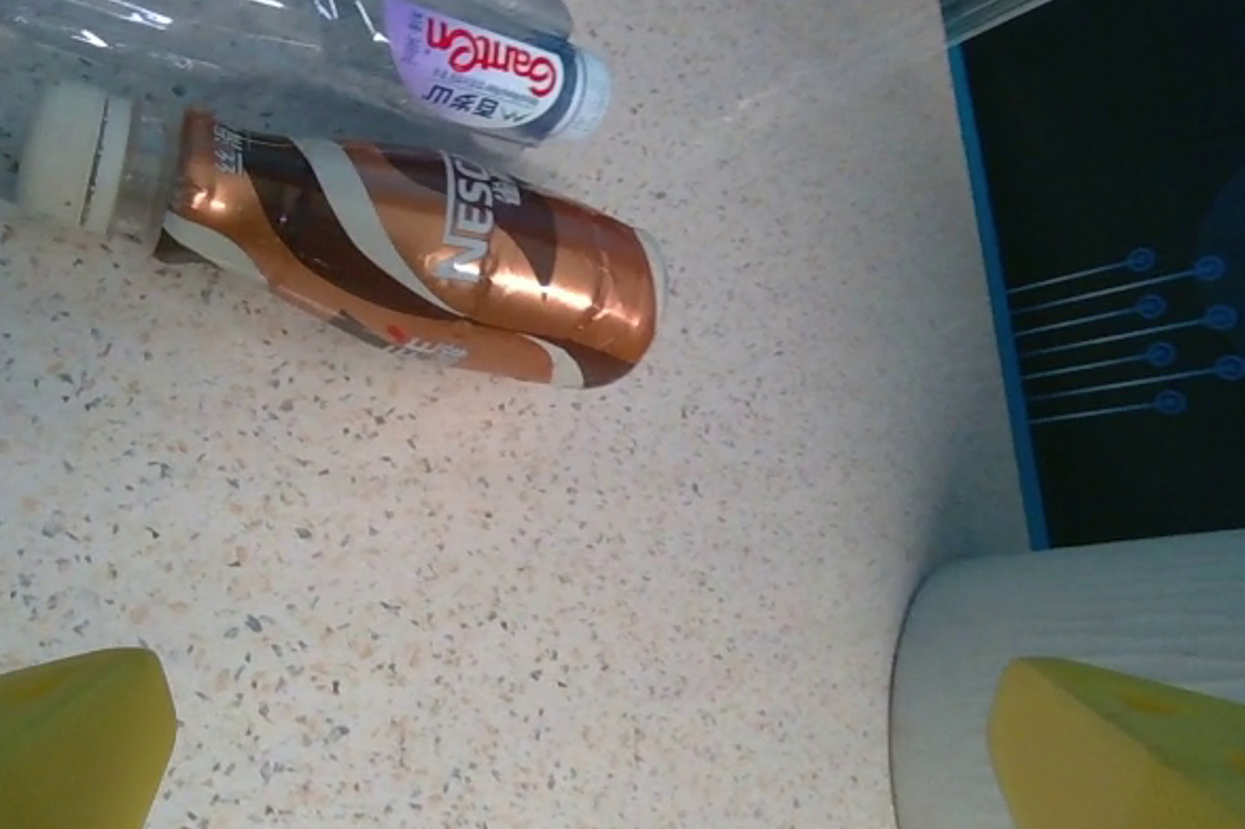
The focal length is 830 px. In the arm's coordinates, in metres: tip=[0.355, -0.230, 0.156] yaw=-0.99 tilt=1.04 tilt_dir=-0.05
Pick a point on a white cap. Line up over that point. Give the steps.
White cap: at (75, 157)
Going straight down, the gripper lands at: (146, 665)
Error right in the picture: about -0.041 m
Error up in the picture: about 0.102 m
Picture right, in the arm's axes = (cos(yaw), sin(yaw)) = (cos(-0.99), sin(-0.99)) = (0.549, -0.836)
Picture up, in the arm's axes = (-sin(yaw), cos(yaw)) = (0.836, 0.549)
Move = error right * picture right + error up * picture up = -0.041 * (0.549, -0.836) + 0.102 * (0.836, 0.549) = (0.063, 0.090) m
Goal = tip + move = (0.355, -0.230) + (0.063, 0.090) = (0.418, -0.140) m
Length of the move = sqrt(0.063^2 + 0.090^2) = 0.110 m
Lined up before the move (within 0.02 m)? 0.110 >= 0.02, so no
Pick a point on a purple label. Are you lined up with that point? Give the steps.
Purple label: at (476, 66)
Going straight down, the gripper lands at: (146, 665)
Error right in the picture: about 0.045 m
Error up in the picture: about 0.160 m
Picture right, in the arm's axes = (cos(yaw), sin(yaw)) = (cos(-0.99), sin(-0.99)) = (0.549, -0.836)
Picture up, in the arm's axes = (-sin(yaw), cos(yaw)) = (0.836, 0.549)
Move = error right * picture right + error up * picture up = 0.045 * (0.549, -0.836) + 0.160 * (0.836, 0.549) = (0.158, 0.050) m
Goal = tip + move = (0.355, -0.230) + (0.158, 0.050) = (0.513, -0.180) m
Length of the move = sqrt(0.158^2 + 0.050^2) = 0.166 m
Lined up (within 0.02 m)? 0.166 >= 0.02, so no
